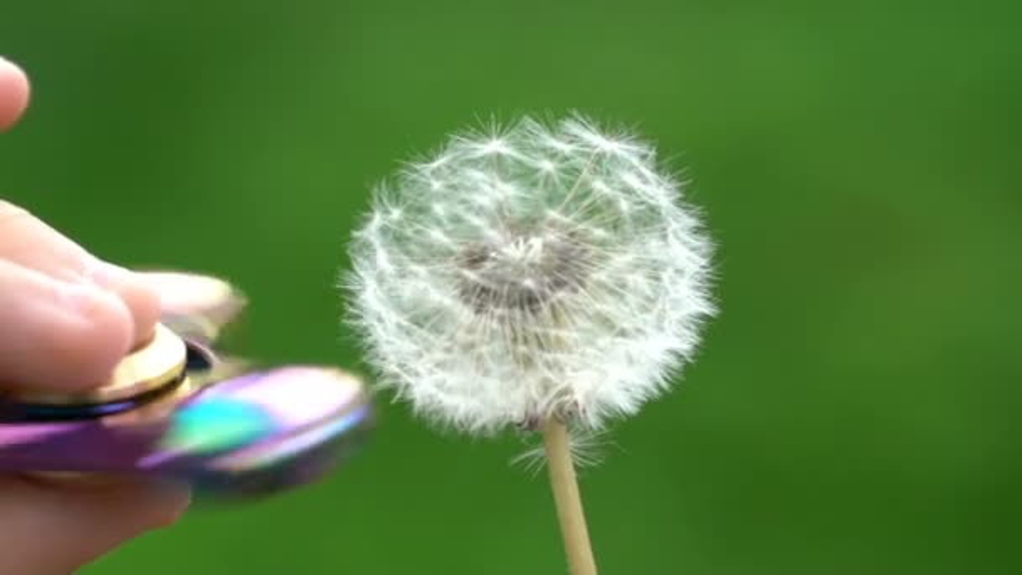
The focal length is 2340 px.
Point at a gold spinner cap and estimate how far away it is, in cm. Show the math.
Position in the image: (126, 375)
Edges: (7, 400), (187, 352)
Size in the image = sqrt((187 - 7)^2 + (400 - 352)^2) = 186 px
True size: about 2.1 cm
Depth = focal length * true size / size in the image = 2340 * 2.1 / 186 = 26.4 cm
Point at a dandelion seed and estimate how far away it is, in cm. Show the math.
Position in the image: (533, 279)
Edges: (352, 306), (708, 256)
Size in the image = sqrt((708 - 352)^2 + (306 - 256)^2) = 359 px
True size: about 4.5 cm
Depth = focal length * true size / size in the image = 2340 * 4.5 / 359 = 29.3 cm
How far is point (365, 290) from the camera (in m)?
0.301
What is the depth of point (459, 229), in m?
0.294
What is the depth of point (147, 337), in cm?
27.5
